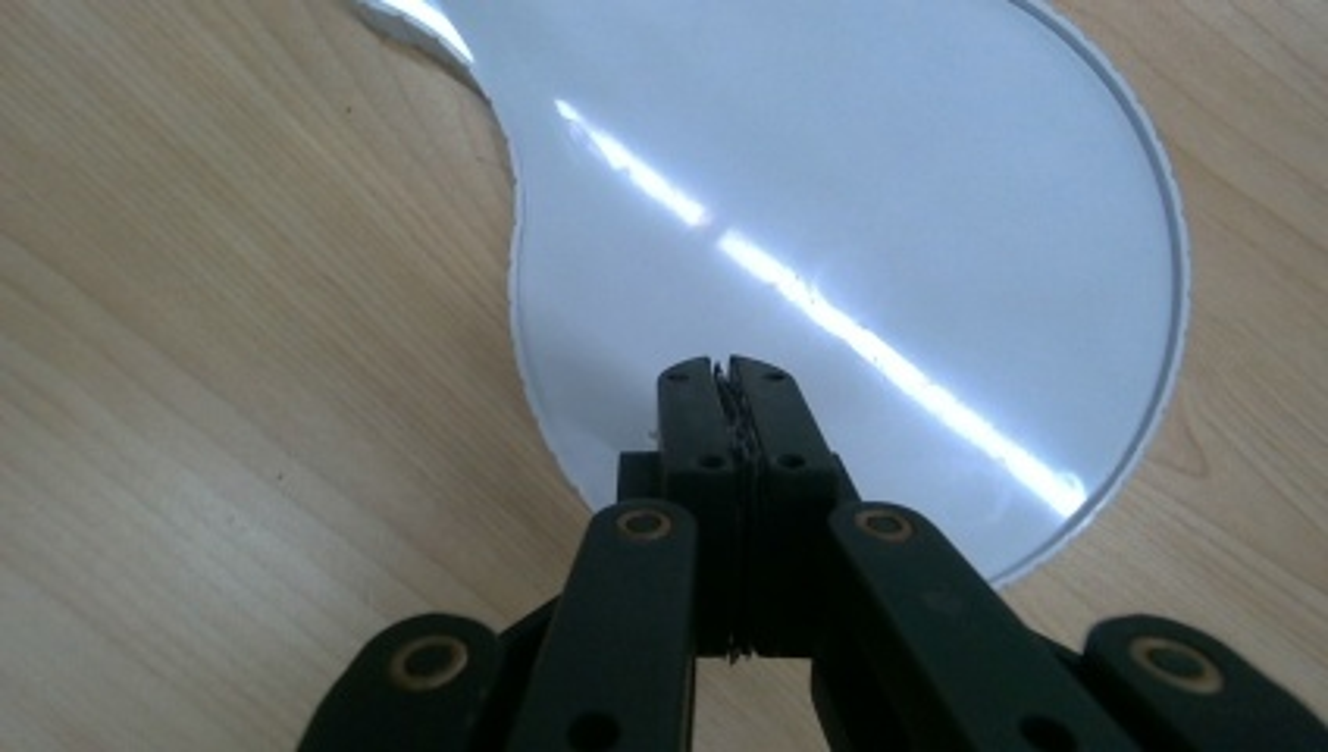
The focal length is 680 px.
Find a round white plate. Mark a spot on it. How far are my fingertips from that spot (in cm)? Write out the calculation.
Where the fingertips would meet: at (716, 415), depth ≈ 11.2 cm
Round white plate: at (847, 189), depth ≈ 17.2 cm
Ahead = object depth − fingertip depth = 17.2 − 11.2 = 6.0 cm
Right of the fingertips ≈ 3.8 cm
Down from the fingertips ≈ -5.3 cm
Straight-line distance = √(ahead² + right² + down²) = √(6.0² + 3.8² + (-5.3)²) = 8.9 cm
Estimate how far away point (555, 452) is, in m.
0.17
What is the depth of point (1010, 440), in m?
0.17
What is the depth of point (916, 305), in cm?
17.2
